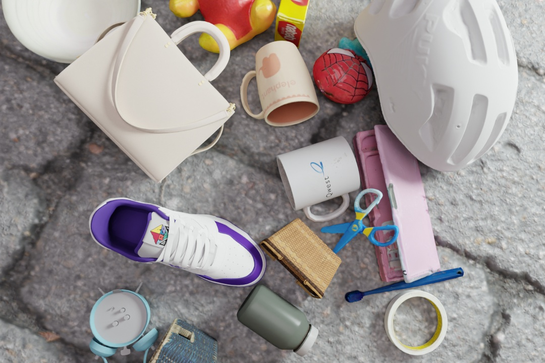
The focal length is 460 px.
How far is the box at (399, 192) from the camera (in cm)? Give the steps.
Opposite edges: (379, 125), (413, 281)
Physical size: about 23.7 cm
Size in the image = sqrt((413 - 379)^2 + (281 - 125)^2) = 160 px
Depth = focal length * physical size / size in the image = 460 * 23.7 / 160 = 68.1 cm
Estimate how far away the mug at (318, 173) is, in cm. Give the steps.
Opposite edges: (310, 145), (334, 218)
Physical size: about 11.2 cm
Size in the image = sqrt((334 - 310)^2 + (218 - 145)^2) = 77 px
Depth = focal length * physical size / size in the image = 460 * 11.2 / 77 = 66.9 cm
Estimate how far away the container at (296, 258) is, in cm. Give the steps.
Opposite edges: (264, 239), (322, 297)
Physical size: about 11.7 cm
Size in the image = sqrt((322 - 264)^2 + (297 - 239)^2) = 82 px
Depth = focal length * physical size / size in the image = 460 * 11.7 / 82 = 65.6 cm
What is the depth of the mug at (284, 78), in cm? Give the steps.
Opposite edges: (279, 40), (279, 126)
Physical size: about 12.6 cm
Size in the image = 126 - 40 = 86 px
Depth = focal length * physical size / size in the image = 460 * 12.6 / 86 = 67.4 cm
